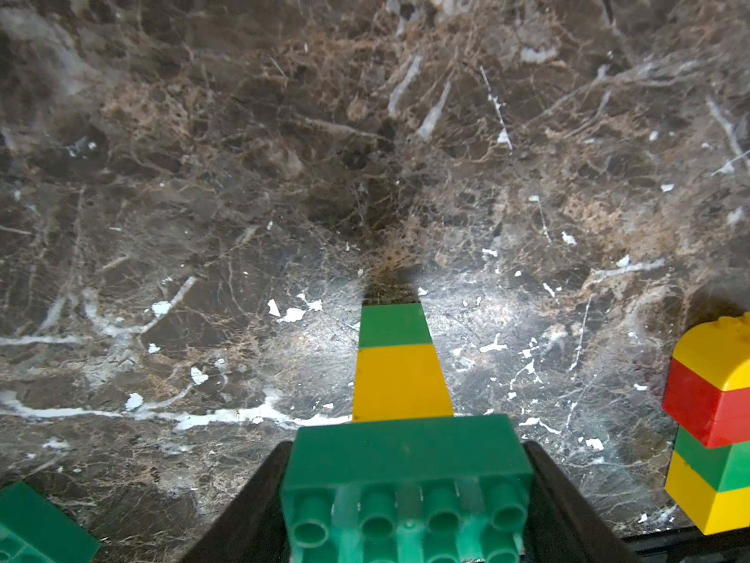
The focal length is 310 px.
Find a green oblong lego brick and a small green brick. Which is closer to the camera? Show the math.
Green oblong lego brick: pixel (406, 458), depth ≈ 8.2 cm
Small green brick: pixel (394, 324), depth ≈ 14.7 cm
Compare the depths: 8.2 < 14.7
Closer to the camera: green oblong lego brick
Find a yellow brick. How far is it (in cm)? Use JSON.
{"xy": [398, 382], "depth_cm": 11.2}
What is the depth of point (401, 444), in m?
0.086
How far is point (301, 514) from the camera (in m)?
0.074
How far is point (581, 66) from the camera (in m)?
0.137
